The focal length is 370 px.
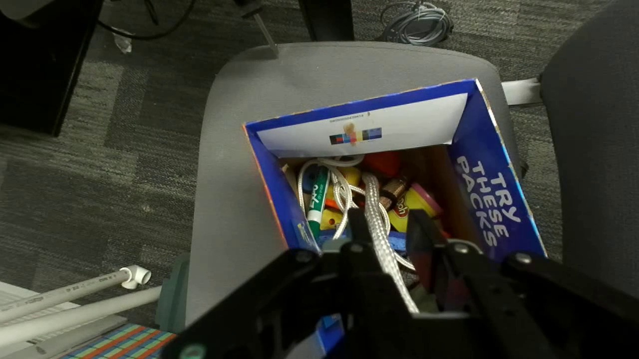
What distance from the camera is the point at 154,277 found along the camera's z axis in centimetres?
106.2

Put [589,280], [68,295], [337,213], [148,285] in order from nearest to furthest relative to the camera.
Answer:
[589,280]
[337,213]
[68,295]
[148,285]

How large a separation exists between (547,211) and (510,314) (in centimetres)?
103.4

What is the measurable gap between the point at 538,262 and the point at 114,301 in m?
0.857

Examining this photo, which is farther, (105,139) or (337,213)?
(105,139)

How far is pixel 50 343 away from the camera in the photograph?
2.551ft

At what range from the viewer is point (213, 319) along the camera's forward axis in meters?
0.091

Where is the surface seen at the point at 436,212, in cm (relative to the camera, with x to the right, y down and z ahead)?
(13.3, 3.5, 42.2)

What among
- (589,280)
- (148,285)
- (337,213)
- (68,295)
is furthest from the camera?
(148,285)

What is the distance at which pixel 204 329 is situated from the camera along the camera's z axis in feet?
0.288

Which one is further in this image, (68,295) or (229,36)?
(229,36)

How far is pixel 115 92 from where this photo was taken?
1138mm

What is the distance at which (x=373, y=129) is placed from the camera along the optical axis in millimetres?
285

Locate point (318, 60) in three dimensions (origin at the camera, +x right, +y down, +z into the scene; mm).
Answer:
(-3, -159, 482)

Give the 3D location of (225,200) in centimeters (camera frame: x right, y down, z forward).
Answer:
(-12.7, 2.5, 48.4)

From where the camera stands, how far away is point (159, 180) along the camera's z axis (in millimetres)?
1080

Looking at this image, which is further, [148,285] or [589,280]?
[148,285]

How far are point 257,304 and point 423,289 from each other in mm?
338

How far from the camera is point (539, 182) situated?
3.187 ft

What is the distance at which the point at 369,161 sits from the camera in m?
0.432

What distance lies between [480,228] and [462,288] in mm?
233

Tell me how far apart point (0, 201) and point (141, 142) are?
0.508m

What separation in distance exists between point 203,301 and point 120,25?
106.1cm
